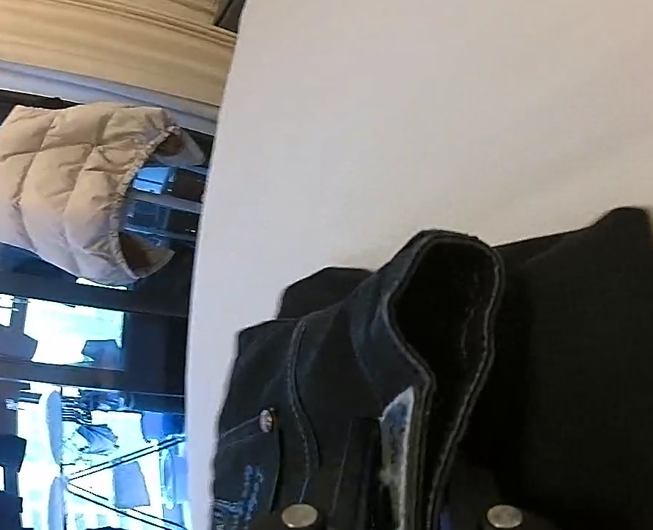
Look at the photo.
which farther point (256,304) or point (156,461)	point (156,461)
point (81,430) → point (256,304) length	2.58m
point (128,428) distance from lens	2.42m
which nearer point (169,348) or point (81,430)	point (169,348)
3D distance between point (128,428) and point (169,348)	1.33m
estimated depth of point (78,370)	1.31m
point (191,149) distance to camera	1.28m
